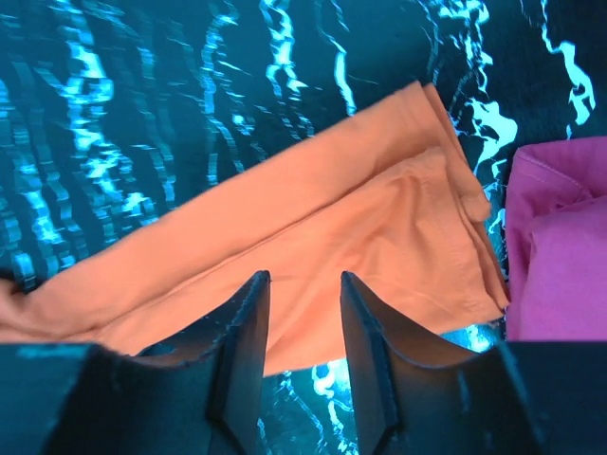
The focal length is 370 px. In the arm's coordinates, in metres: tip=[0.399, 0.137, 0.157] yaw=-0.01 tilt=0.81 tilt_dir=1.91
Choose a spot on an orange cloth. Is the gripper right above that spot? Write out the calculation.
Orange cloth: pixel (376, 198)
Where the gripper would land: (367, 234)
Offset right in the picture ≈ 0.007 m
Offset up in the picture ≈ 0.028 m
Picture right, in the arm's axes = (cos(yaw), sin(yaw)) = (cos(-0.01), sin(-0.01)) = (1.000, -0.010)
Picture up, in the arm's axes = (-sin(yaw), cos(yaw)) = (0.010, 1.000)
Move = offset right · picture right + offset up · picture up = 0.007 · (1.000, -0.010) + 0.028 · (0.010, 1.000) = (0.007, 0.028) m
Goal = tip + move = (0.399, 0.137) + (0.007, 0.028) = (0.406, 0.165) m
Length of the move = √(0.007² + 0.028²) = 0.029 m
Lined up (within 0.02 m)? 0.029 ≥ 0.02, so no
